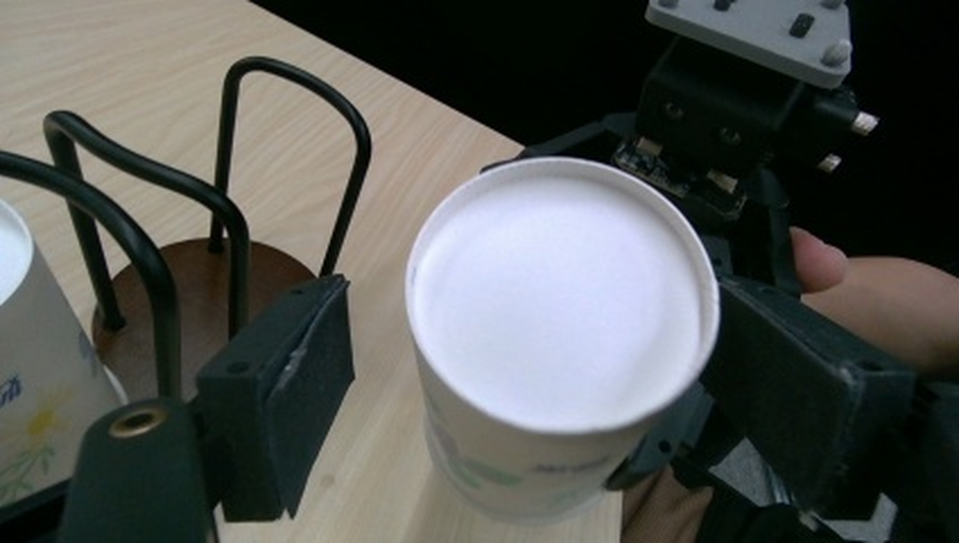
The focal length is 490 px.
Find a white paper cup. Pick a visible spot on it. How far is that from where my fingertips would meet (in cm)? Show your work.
Where the fingertips would meet: pixel (521, 304), depth ≈ 11.4 cm
White paper cup: pixel (564, 292), depth ≈ 8.7 cm
Ahead = object depth − fingertip depth = 8.7 − 11.4 = -2.7 cm
Right of the fingertips ≈ 0.5 cm
Down from the fingertips ≈ -0.4 cm
Total distance = √(ahead² + right² + down²) = √((-2.7)² + 0.5² + (-0.4)²) = 2.8 cm
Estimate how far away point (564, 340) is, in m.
0.08
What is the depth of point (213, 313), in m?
0.24
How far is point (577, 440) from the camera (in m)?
0.07
